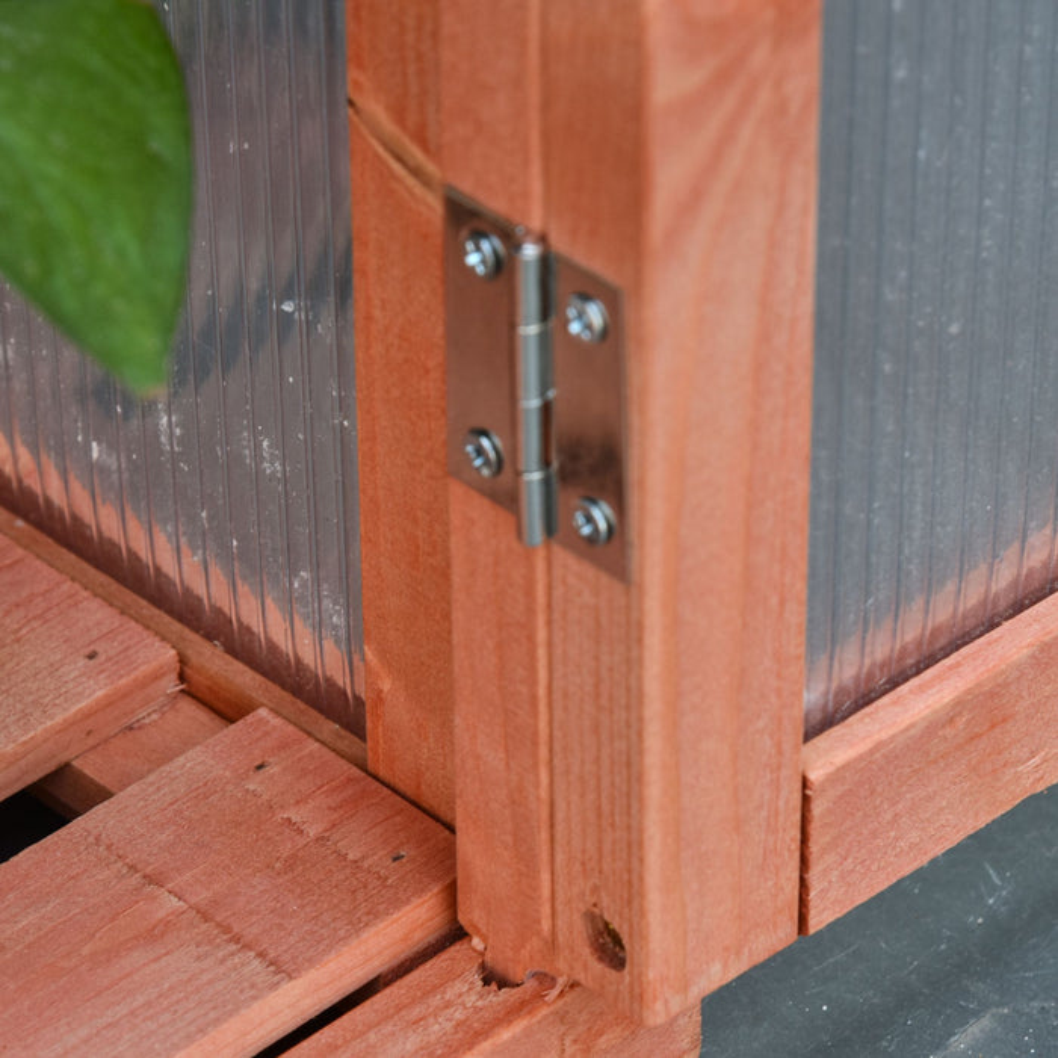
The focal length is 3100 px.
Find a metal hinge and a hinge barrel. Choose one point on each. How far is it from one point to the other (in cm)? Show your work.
Metal hinge: at (535, 384), depth ~ 36.6 cm
Hinge barrel: at (535, 393), depth ~ 36.6 cm
Gap across the image ~ 0.1 cm
Depth gap = 36.6 - 36.6 = 0.0 cm
Distance = sqrt(gap across the image**2 + depth gap**2) = sqrt(0.1**2 + 0.0**2) = 0.1 cm
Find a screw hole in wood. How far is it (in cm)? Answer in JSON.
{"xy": [605, 940], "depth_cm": 40.6}
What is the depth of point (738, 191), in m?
0.349
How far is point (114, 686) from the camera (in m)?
0.473
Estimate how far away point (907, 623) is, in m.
0.434
